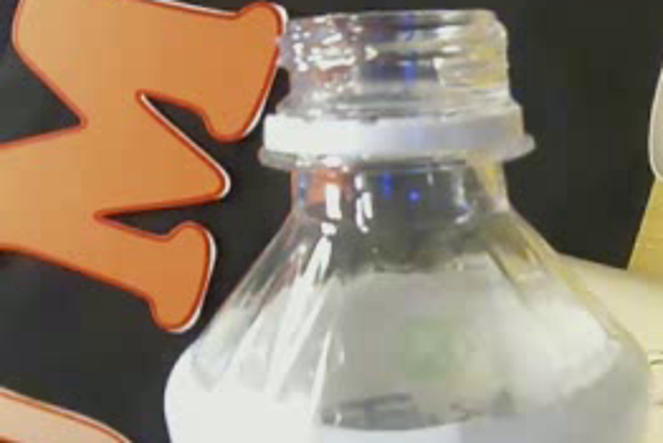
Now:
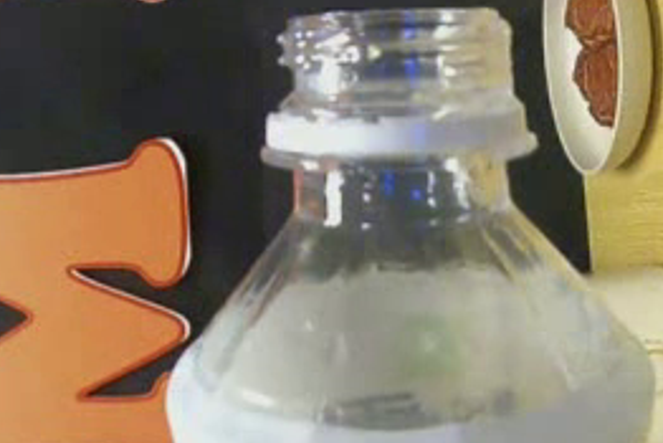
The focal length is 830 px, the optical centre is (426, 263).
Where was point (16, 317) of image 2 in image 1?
[69, 119]
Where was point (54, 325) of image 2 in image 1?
[102, 139]
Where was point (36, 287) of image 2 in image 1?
[100, 98]
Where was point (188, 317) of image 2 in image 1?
[225, 186]
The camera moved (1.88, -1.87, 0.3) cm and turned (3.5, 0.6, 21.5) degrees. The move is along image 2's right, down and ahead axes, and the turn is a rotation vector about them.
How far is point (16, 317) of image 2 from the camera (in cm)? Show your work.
Match in image 1: (69, 119)
Lens distortion: too large to triangulate
Estimated depth ≈ 74.2 cm
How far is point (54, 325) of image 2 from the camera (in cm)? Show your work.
Match in image 1: (102, 139)
Lens distortion: too large to triangulate
Estimated depth ≈ 74.1 cm
